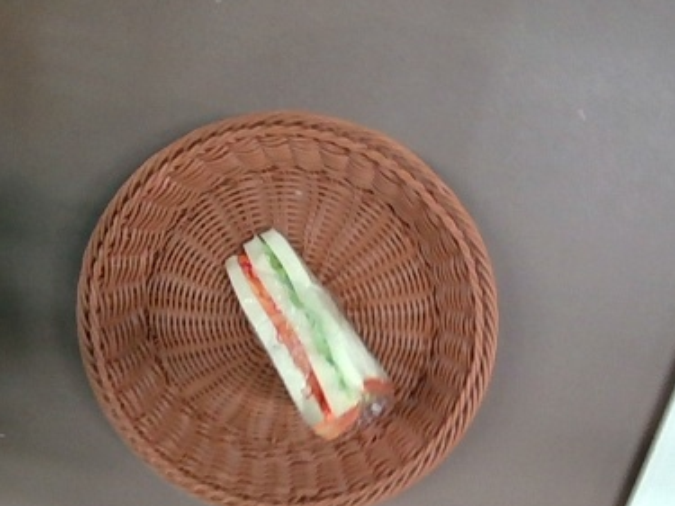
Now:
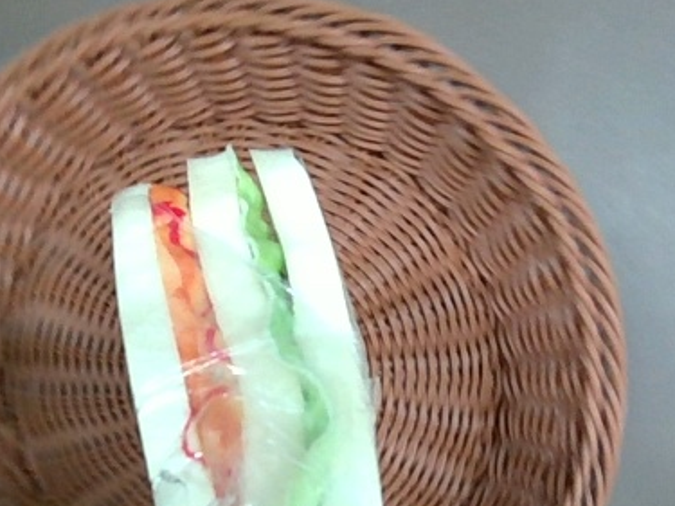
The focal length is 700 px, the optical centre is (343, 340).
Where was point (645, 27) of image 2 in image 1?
[533, 112]
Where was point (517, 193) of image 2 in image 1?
[442, 226]
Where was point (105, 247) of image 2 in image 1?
[208, 242]
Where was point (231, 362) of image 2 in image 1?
[303, 347]
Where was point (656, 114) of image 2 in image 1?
[537, 165]
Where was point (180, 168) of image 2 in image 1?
[253, 197]
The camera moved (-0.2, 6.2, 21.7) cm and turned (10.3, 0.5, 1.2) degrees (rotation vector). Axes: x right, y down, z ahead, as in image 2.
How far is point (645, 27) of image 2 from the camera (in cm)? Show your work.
In image 1: (533, 112)
Lens distortion: small
Without the rotation = (533, 112) rotated by (-10.3, -0.5, -1.2) degrees = (516, 242)
Parallax in y = 242 - 27 = 215 px
Pixels from centre = 242 - 340 = -98 px
Depth = (focal length * move down - pixels from centre * move ahead) / parallax = (700 * 6.2 - (-98) * 21.7) / 215 = (4340 - (-2126.6)) / 215 = 6466.6 / 215 = 30.1 cm
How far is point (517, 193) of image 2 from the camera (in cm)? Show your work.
In image 1: (442, 226)
Lens distortion: small
Without the rotation = (442, 226) rotated by (-10.3, -0.5, -1.2) degrees = (433, 351)
Parallax in y = 351 - 193 = 158 px
Pixels from centre = 351 - 340 = 11 px
Depth = (focal length * move down - pixels from centre * move ahead) / parallax = (700 * 6.2 - 11 * 21.7) / 158 = (4340 - 238.7) / 158 = 4101.3 / 158 = 26.0 cm
